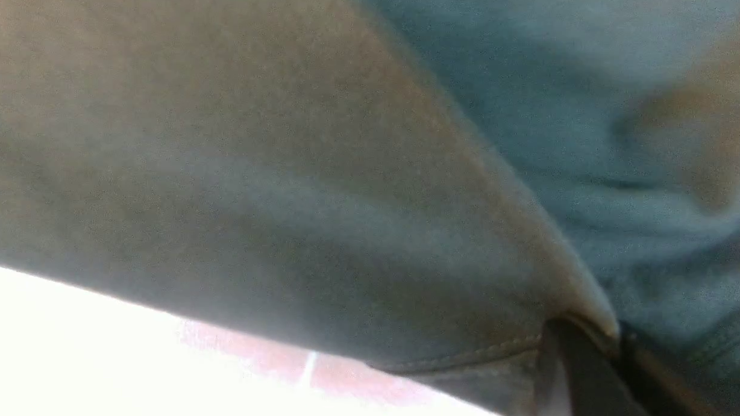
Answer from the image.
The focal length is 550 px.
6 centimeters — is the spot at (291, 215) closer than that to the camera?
No

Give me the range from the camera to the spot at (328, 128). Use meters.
~0.134 meters

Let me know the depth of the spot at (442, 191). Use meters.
~0.136 meters

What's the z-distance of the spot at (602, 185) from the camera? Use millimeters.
~143 millimeters

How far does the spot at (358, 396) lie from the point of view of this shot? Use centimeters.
~17.2 centimeters

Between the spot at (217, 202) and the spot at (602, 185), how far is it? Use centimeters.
~10.0 centimeters

